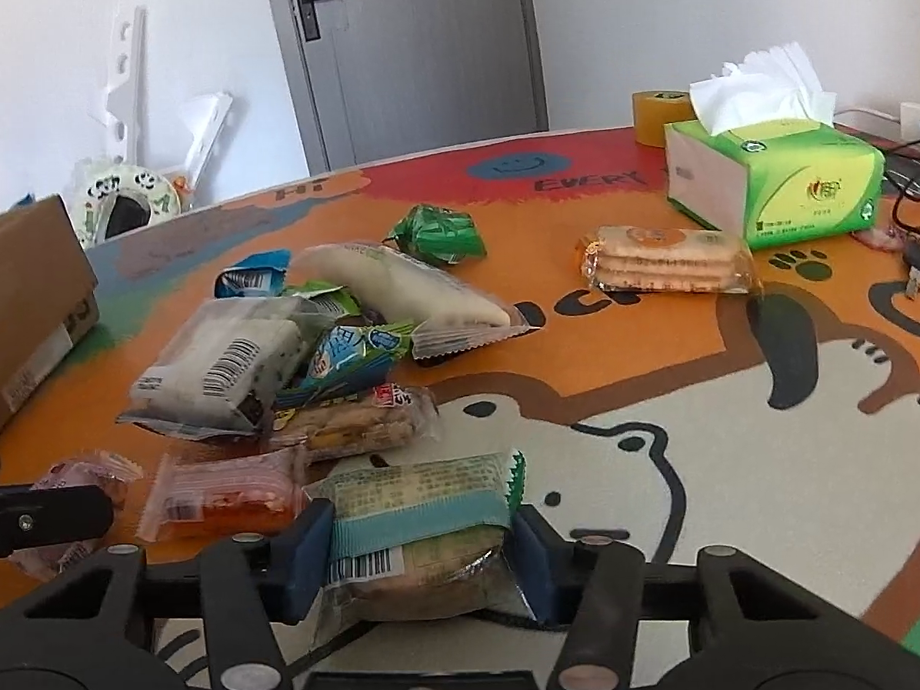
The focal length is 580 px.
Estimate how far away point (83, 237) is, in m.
1.544
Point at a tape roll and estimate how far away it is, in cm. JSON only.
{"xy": [658, 110], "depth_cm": 49.1}
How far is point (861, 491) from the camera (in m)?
0.152
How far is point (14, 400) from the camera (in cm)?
28.5
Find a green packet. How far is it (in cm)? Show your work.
Pixel: (436, 235)
Edges: (395, 226), (484, 246)
Span in pixels = sqrt((484 - 395)^2 + (246 - 226)^2) = 91 px
Physical span ≈ 5.4 cm
Distance from the camera = focal length * physical span / span in pixels = 580 * 5.4 / 91 = 34.4 cm
